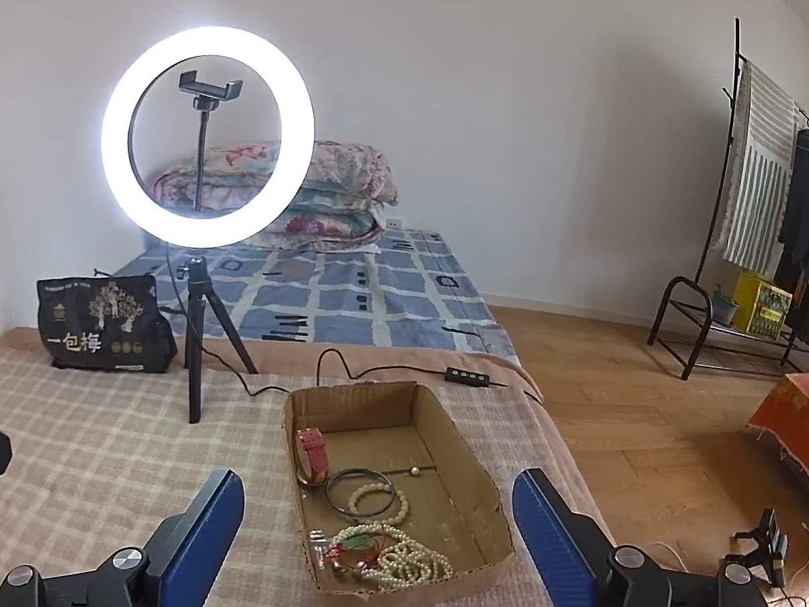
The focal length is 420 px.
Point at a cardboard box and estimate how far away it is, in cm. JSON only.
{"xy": [384, 427], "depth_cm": 51.0}
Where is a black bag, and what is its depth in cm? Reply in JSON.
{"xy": [104, 324], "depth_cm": 52.1}
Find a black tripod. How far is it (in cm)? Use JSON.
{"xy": [209, 96], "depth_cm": 33.4}
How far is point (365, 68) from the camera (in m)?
1.310
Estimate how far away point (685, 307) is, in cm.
150.6
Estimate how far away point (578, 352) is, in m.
1.518
